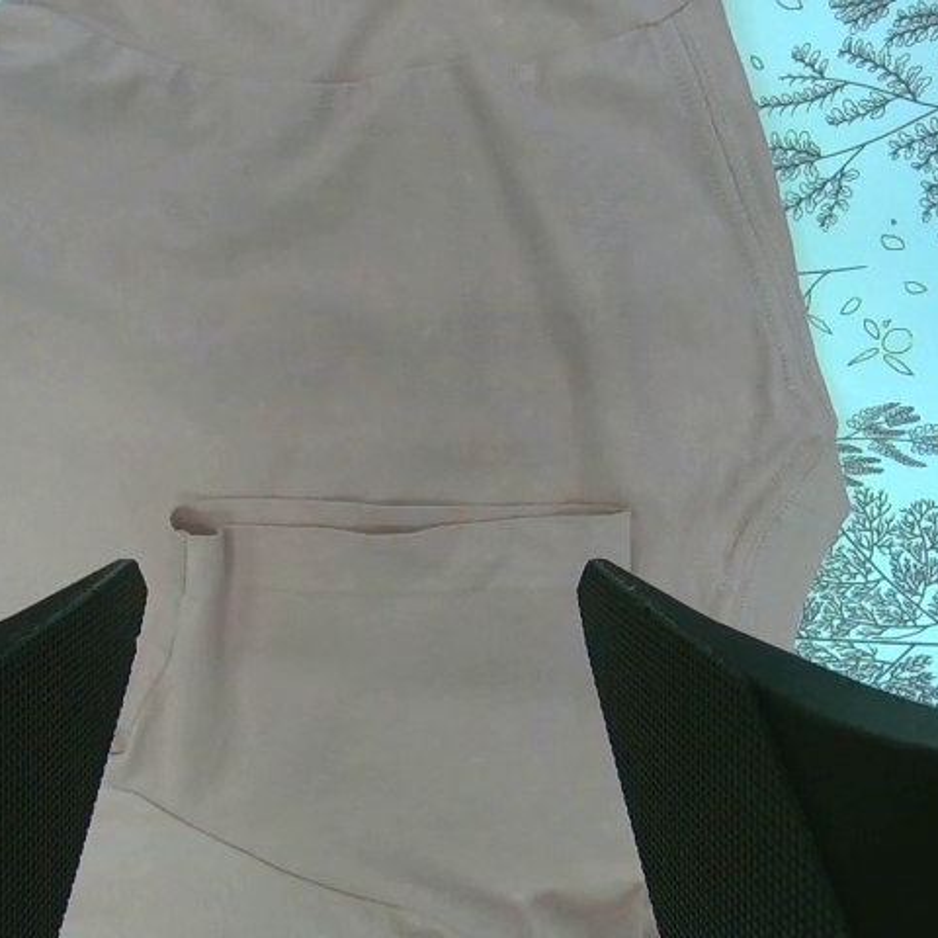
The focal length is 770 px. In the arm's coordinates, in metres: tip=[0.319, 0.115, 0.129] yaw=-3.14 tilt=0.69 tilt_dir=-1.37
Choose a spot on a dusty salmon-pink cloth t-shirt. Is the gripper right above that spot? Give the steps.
Dusty salmon-pink cloth t-shirt: pixel (358, 313)
Spot straight below the gripper: (418, 467)
Gap right in the image ≈ -0.021 m
Gap up in the image ≈ 0.051 m
Image right, in the arm's axes = (cos(yaw), sin(yaw)) = (cos(-3.14), sin(-3.14)) = (-1.000, -0.002)
Image up, in the arm's axes = (-sin(yaw), cos(yaw)) = (0.002, -1.000)
Move = gap right * image right + gap up * image up = -0.021 * (-1.000, -0.002) + 0.051 * (0.002, -1.000) = (0.021, -0.051) m
Target = tip + move = (0.319, 0.115) + (0.021, -0.051) = (0.340, 0.064) m
Distance to move = sqrt(0.021^2 + (-0.051)^2) = 0.055 m
Lined up (within 0.02 m)? 0.055 >= 0.02, so no
